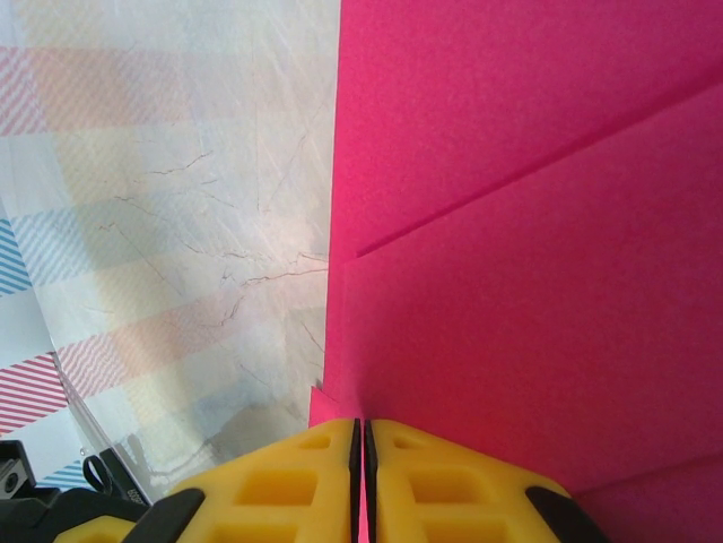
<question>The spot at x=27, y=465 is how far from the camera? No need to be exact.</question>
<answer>It's 15 centimeters away.</answer>
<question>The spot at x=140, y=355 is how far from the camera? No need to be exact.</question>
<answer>It's 22 centimeters away.</answer>
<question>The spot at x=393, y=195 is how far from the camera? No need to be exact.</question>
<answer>It's 7 centimeters away.</answer>
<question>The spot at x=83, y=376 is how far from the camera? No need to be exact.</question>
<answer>It's 40 centimeters away.</answer>
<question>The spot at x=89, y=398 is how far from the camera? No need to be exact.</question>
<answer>It's 42 centimeters away.</answer>
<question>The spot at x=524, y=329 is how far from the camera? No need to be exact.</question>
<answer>It's 6 centimeters away.</answer>
